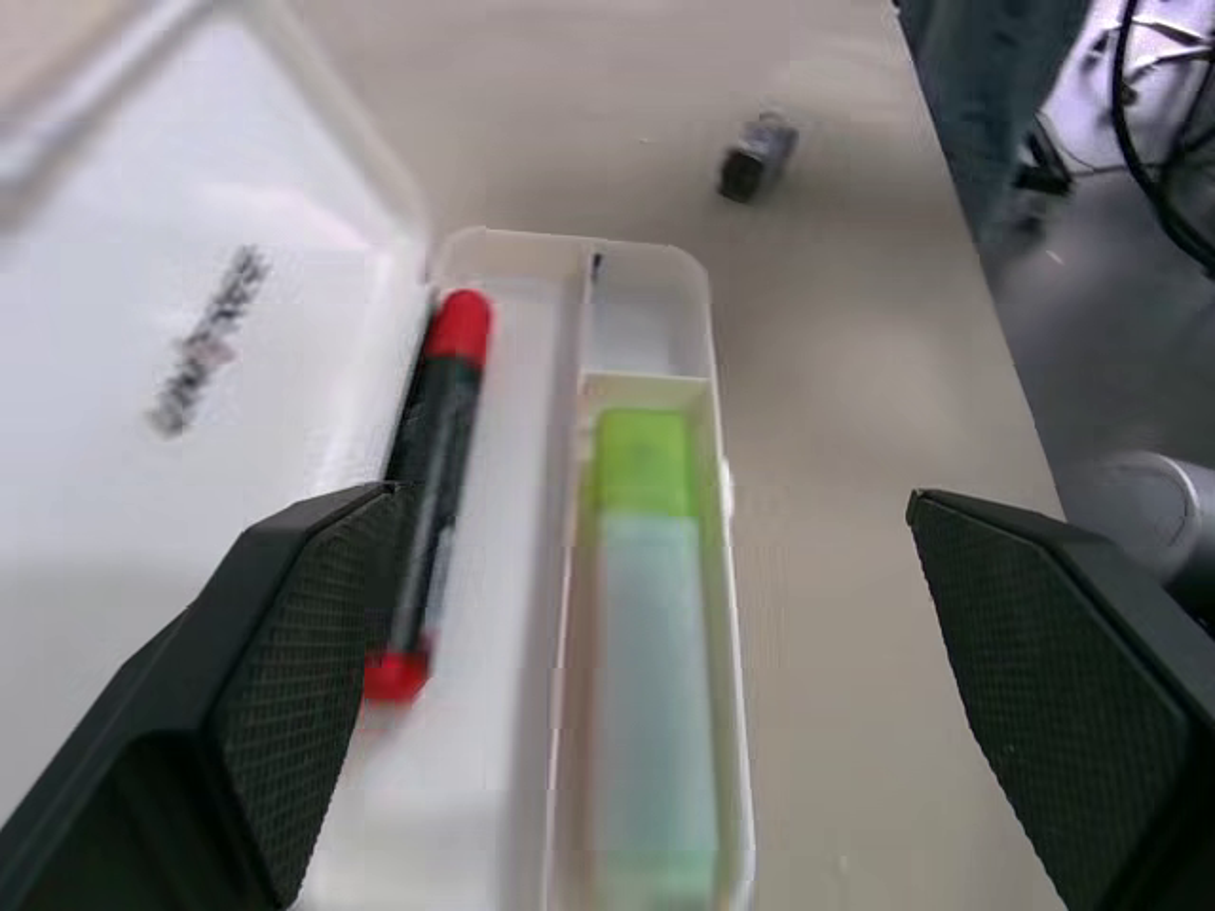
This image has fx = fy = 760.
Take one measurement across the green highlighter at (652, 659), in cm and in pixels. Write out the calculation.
Actual size ≈ 2.5 cm
Edge pixels: (597, 659), (707, 659)
Size in pixels = 707 − 597 = 110 px
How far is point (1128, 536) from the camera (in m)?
0.364
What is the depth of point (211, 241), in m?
0.154
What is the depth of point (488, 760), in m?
0.155
